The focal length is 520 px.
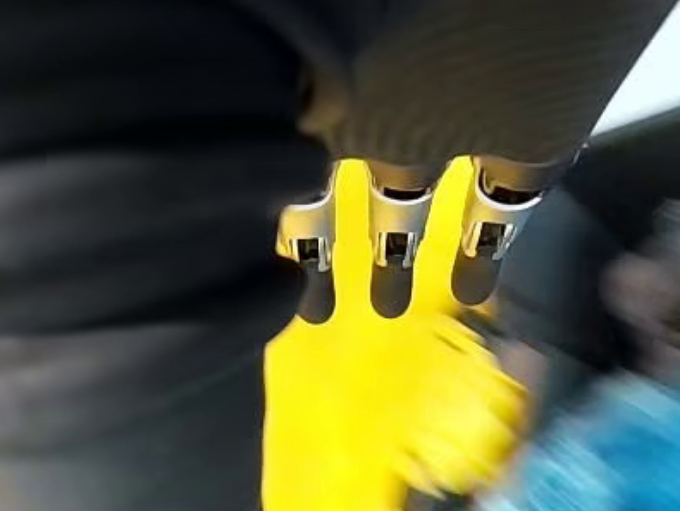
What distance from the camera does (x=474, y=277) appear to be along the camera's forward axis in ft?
0.54

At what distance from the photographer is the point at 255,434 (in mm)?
66

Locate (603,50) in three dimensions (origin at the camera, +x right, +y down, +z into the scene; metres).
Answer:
(0.033, -0.025, 0.068)

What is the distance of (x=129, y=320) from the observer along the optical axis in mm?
51

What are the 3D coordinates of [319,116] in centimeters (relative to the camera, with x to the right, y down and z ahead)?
(-0.2, -1.6, 6.6)

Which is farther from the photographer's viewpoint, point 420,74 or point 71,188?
point 420,74

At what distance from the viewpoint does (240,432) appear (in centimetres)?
6.2

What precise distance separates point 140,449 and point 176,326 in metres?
0.01

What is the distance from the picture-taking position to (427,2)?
0.06 m

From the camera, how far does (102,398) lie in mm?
50

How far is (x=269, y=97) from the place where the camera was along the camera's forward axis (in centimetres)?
5.4

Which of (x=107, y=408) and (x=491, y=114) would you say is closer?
(x=107, y=408)

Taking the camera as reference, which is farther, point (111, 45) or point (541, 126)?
point (541, 126)

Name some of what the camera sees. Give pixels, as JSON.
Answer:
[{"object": "yellow lid", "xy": [345, 437]}]

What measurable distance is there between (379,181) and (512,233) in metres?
0.05

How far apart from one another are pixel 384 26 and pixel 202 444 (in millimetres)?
50

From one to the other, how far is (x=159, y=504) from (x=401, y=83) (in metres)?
0.06

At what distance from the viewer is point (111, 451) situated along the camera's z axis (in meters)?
0.05
